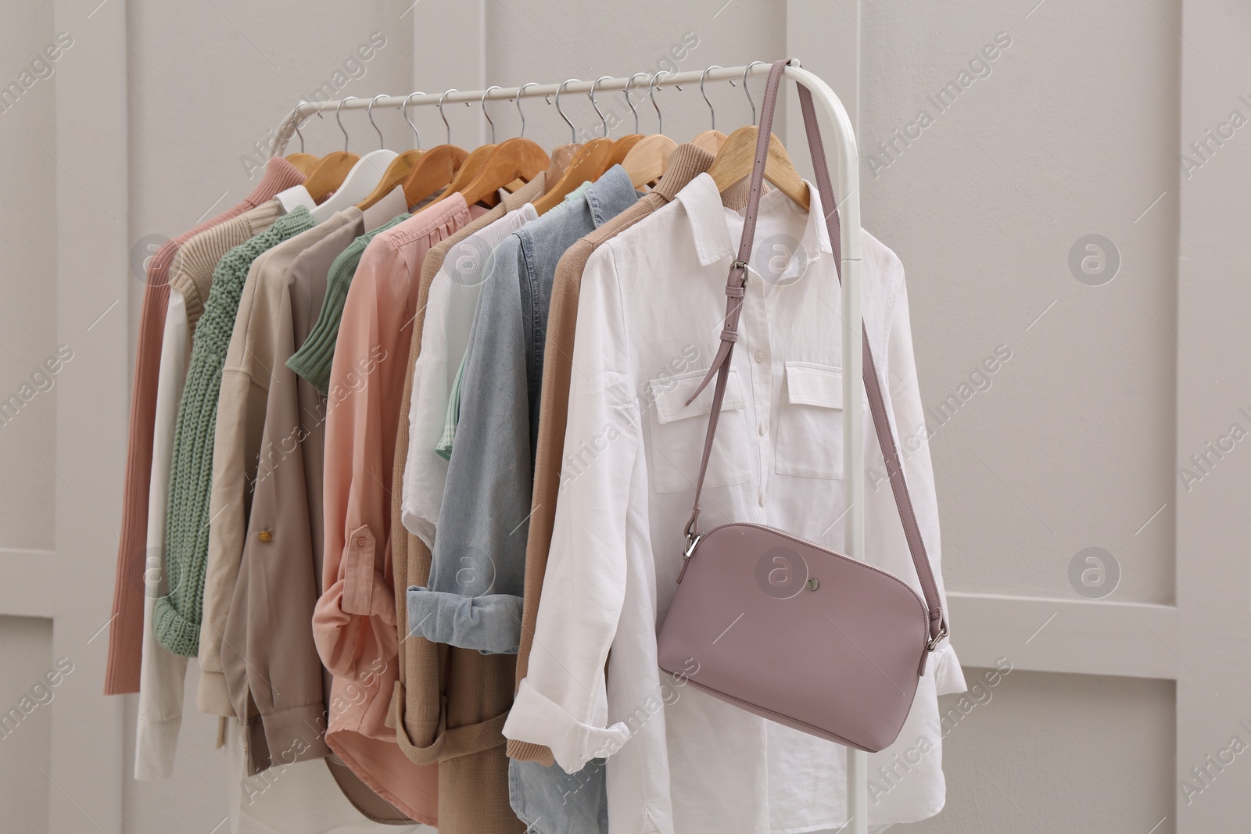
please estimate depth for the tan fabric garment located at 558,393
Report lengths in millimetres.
Its depth is about 1163 millimetres.
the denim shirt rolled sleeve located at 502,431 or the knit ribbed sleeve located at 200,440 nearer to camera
That's the denim shirt rolled sleeve.
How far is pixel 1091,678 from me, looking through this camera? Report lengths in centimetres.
Maybe 176.4 centimetres.
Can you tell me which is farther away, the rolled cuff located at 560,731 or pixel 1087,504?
Pixel 1087,504 is the more distant one.
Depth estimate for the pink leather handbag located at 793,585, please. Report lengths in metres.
I'd estimate 1.097 metres.
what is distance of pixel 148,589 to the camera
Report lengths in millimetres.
It's 1384 millimetres away.
